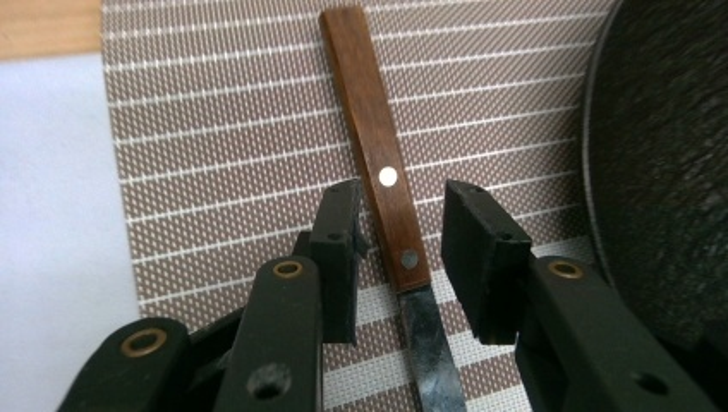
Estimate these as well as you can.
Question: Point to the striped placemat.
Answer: 213,129

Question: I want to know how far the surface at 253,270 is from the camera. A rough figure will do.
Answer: Roughly 121mm

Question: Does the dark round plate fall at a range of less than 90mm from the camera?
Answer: No

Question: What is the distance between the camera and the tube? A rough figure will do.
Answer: Not in this picture

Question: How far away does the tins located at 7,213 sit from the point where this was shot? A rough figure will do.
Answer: Not in view

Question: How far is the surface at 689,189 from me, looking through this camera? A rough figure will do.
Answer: Roughly 141mm

